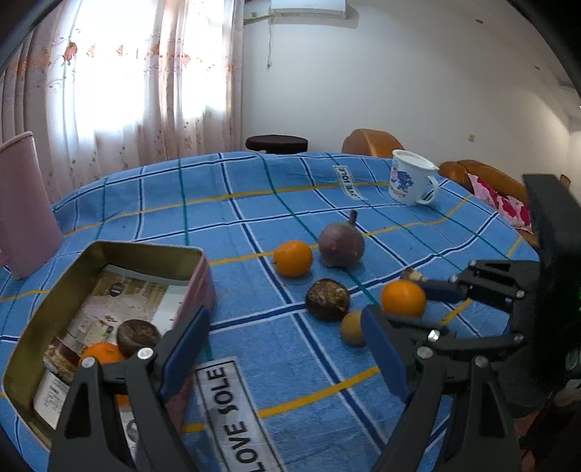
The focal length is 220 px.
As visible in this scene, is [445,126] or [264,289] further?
[445,126]

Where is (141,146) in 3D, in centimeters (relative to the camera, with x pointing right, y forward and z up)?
(-84.8, 101.4, 60.5)

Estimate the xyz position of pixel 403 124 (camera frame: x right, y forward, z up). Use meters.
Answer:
(1.333, 1.933, 1.382)

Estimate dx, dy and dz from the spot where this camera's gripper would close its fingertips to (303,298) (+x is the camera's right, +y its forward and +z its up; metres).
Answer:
(0.017, 0.066, -0.011)

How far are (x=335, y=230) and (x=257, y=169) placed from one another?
0.22 m

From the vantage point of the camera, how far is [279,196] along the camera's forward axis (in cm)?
36.9

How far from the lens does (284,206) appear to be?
345 millimetres

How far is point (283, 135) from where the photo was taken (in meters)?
2.18

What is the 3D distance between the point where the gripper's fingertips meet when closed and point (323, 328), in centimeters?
6.2

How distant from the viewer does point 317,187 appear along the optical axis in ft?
1.32

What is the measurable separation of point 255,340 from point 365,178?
404 millimetres

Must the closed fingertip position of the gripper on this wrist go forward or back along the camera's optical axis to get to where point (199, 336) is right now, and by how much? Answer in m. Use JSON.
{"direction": "back", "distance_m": 0.039}

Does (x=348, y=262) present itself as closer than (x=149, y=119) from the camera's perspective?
Yes

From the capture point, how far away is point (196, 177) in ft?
1.15

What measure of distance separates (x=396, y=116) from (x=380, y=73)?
52.2 cm

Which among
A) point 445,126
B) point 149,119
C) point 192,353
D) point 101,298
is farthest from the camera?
point 445,126

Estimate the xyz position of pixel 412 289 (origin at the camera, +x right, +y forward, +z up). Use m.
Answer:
(0.098, 0.147, -0.032)

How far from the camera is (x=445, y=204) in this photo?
38.0 centimetres

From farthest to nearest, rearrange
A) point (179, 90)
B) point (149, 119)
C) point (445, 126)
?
1. point (445, 126)
2. point (179, 90)
3. point (149, 119)

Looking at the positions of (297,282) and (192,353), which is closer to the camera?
(192,353)

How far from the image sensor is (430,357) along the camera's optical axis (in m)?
0.06

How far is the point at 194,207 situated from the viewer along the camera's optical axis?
327 mm

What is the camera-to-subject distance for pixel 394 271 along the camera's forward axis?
231 mm

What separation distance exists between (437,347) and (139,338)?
189mm

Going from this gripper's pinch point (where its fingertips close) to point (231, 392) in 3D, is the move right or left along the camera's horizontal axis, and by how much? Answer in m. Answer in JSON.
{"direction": "left", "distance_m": 0.035}

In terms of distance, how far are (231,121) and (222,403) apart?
93.59 inches

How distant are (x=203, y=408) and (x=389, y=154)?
1448 millimetres
